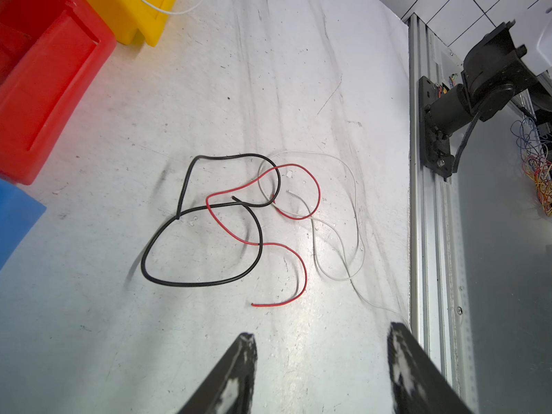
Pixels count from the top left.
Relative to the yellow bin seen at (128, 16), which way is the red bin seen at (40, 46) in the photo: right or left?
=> left
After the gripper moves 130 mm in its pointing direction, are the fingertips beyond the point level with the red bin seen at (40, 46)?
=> yes
